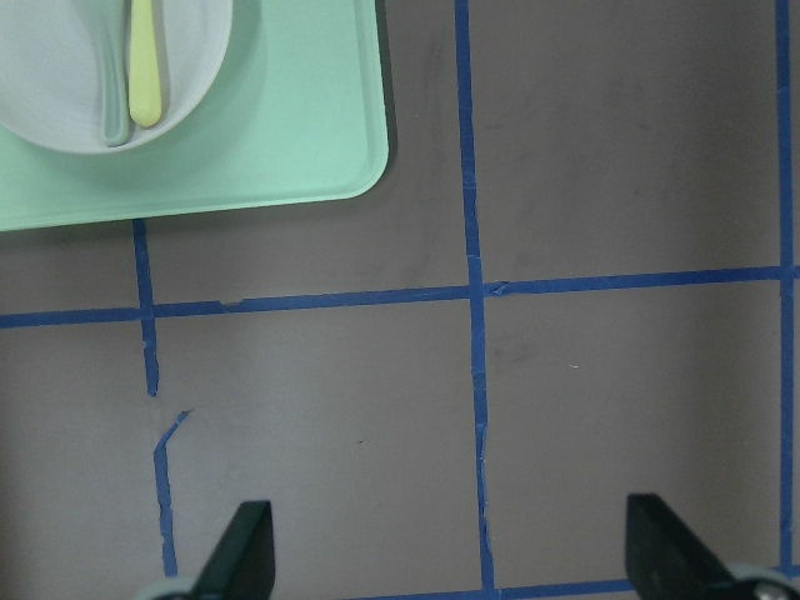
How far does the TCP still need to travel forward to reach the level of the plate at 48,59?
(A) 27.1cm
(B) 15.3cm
(A)

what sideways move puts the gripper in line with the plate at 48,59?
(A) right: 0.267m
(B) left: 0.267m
(B)

